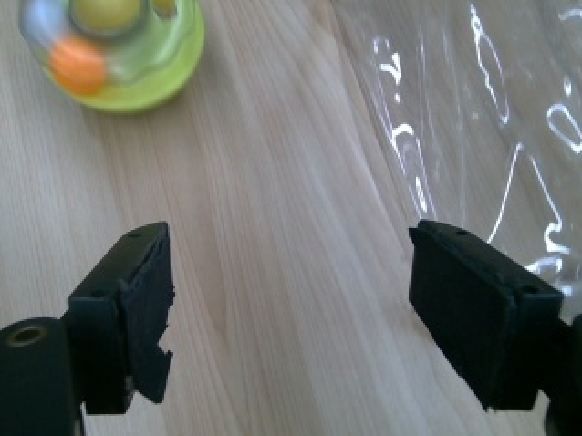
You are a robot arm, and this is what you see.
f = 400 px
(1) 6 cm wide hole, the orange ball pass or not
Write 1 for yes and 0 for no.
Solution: 1
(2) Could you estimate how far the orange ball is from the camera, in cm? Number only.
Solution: 19.2
